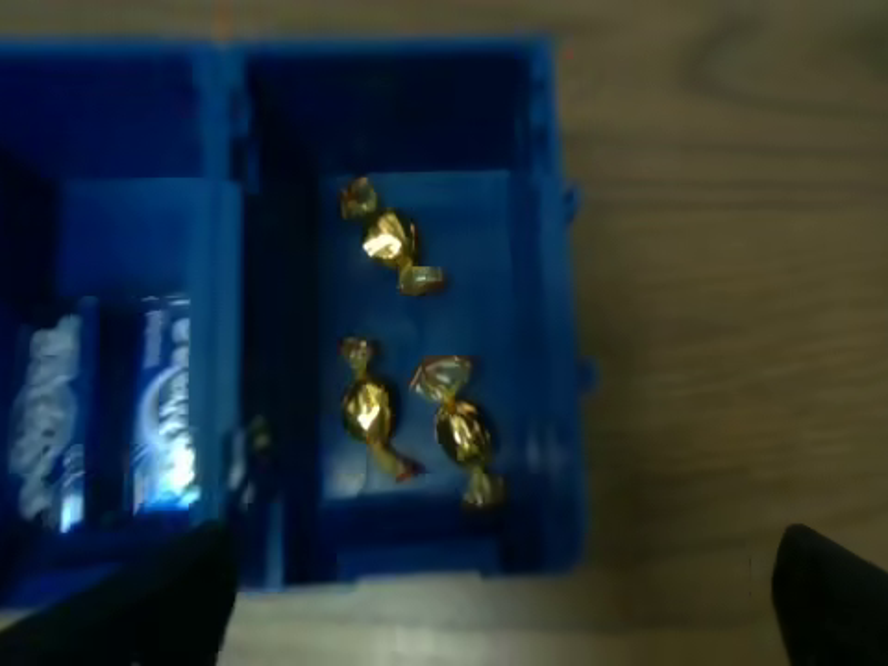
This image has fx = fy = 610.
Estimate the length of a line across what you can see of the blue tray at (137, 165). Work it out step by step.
Actual size ≈ 16.2 cm
Opposite edges: (249, 43), (253, 585)
Size in the image = sqrt((253 - 249)^2 + (585 - 43)^2) = 542 px
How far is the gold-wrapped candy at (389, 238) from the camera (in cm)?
25.7
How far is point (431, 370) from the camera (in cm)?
23.9
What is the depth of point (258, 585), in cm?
18.4
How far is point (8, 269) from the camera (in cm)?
21.1
